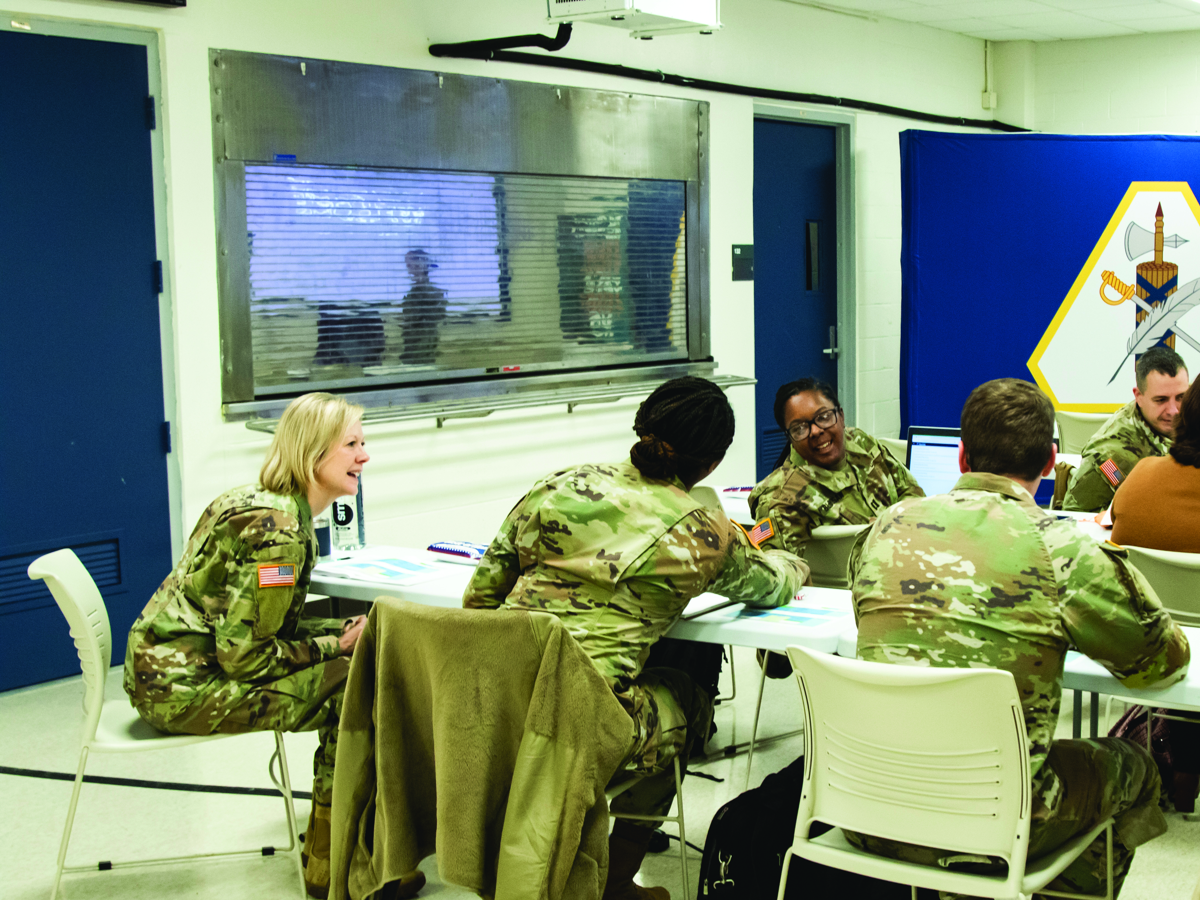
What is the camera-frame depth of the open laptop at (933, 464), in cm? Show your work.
Opposite edges: (933, 427), (933, 495)
Physical size across the line of sight ~ 20.5 cm
Apparent size = 495 - 427 = 68 px
Focal length ~ 1350 px
Distance from the camera = focal length * physical size / apparent size = 1350 * 20.5 / 68 = 407.0 cm
